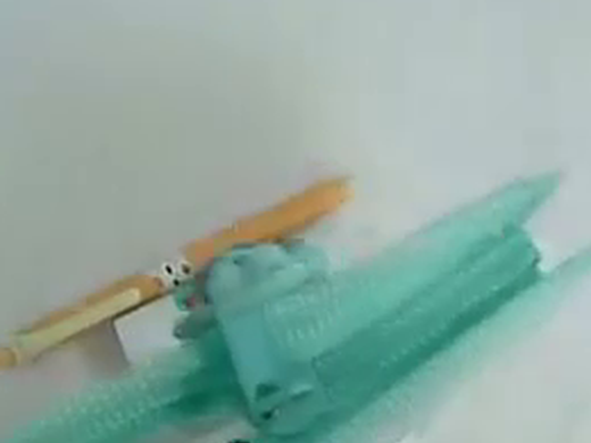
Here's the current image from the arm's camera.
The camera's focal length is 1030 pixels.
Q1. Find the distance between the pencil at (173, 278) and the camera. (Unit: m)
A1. 0.360

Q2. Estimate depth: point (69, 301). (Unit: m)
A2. 0.365

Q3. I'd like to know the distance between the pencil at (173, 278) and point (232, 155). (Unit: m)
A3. 0.052

